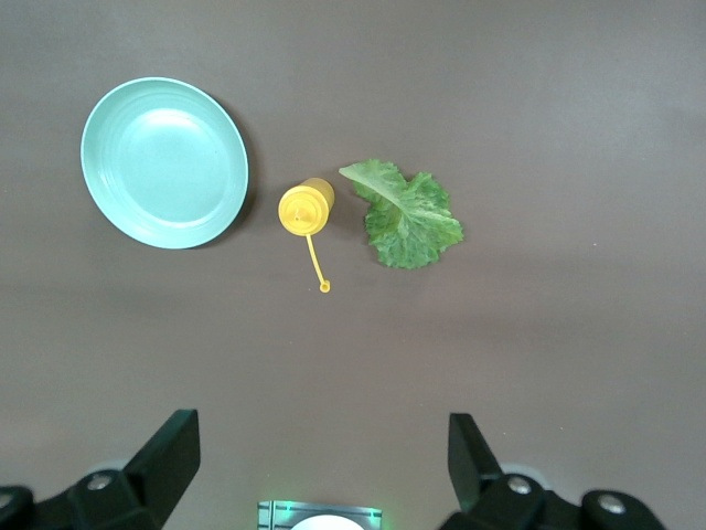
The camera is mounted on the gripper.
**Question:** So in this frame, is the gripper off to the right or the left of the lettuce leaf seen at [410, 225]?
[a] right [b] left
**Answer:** b

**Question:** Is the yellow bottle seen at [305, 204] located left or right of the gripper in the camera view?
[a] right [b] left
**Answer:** b

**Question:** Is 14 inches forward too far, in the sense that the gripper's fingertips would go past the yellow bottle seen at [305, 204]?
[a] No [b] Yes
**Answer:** b

